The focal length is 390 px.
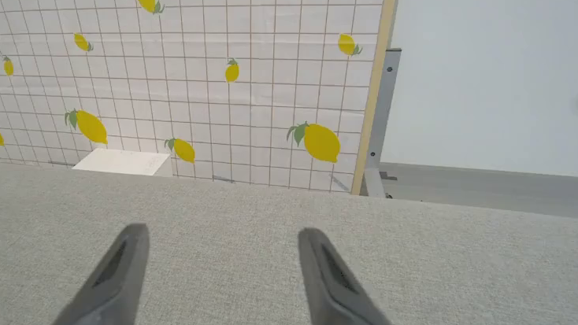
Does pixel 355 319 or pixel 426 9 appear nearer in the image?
pixel 355 319

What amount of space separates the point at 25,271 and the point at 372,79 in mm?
729

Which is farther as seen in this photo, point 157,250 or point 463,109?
point 463,109

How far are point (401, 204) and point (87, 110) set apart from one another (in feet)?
2.737

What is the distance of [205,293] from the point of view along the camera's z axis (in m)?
0.266

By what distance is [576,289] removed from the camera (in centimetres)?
31.9

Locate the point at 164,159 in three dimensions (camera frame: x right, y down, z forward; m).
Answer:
(-0.309, -0.010, 0.948)

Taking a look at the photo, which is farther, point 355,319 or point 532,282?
point 532,282

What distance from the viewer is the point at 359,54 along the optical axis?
2.715 feet

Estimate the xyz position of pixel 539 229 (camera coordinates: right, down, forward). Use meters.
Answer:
(0.225, 0.062, 0.396)

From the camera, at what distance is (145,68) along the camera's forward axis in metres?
0.877

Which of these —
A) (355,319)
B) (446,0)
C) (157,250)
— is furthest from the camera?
(446,0)

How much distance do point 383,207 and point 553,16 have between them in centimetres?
79.2

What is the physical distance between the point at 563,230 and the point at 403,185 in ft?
2.478

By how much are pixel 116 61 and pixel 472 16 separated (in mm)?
795

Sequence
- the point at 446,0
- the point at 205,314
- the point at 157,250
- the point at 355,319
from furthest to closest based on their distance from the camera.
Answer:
the point at 446,0 → the point at 157,250 → the point at 205,314 → the point at 355,319

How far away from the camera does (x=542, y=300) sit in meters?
0.303

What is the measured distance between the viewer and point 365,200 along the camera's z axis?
0.419 meters

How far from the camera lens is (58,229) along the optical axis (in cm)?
32.0

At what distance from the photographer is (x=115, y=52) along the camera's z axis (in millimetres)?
865

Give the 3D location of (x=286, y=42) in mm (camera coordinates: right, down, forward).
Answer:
(-8, -241, 829)

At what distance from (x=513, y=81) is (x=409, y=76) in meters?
0.225

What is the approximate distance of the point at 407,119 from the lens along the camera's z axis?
3.531 feet
